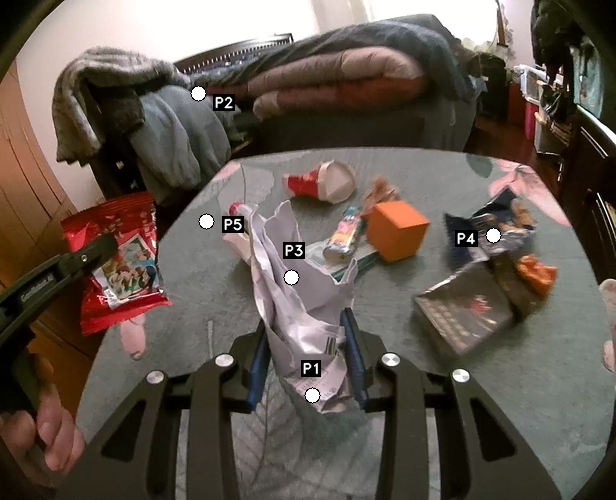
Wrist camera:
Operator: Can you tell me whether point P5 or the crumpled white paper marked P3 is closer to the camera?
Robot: The crumpled white paper marked P3.
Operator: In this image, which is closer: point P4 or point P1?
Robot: Point P1.
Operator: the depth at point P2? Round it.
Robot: 88 centimeters.
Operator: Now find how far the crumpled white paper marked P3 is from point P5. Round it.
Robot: 24 centimeters.
